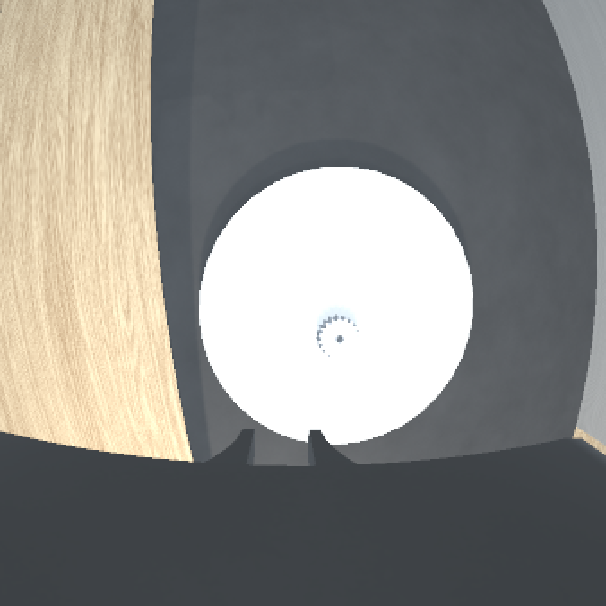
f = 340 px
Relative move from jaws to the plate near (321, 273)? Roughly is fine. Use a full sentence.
I can touch the plate near (321, 273) with my fingertips by moving 35 mm right, 38 mm up and 230 mm forward.

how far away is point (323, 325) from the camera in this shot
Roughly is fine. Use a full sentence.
Seen from the camera, point (323, 325) lies at a depth of 317 mm.

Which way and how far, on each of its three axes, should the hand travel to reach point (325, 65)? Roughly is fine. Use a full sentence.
The end effector reaches point (325, 65) with its fingertips after moving 42 mm right, 253 mm up and 231 mm forward.

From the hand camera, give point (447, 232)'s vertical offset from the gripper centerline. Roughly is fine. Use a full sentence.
The up/down move of the end effector in its own frame that lines it up with point (447, 232) is 83 mm up.

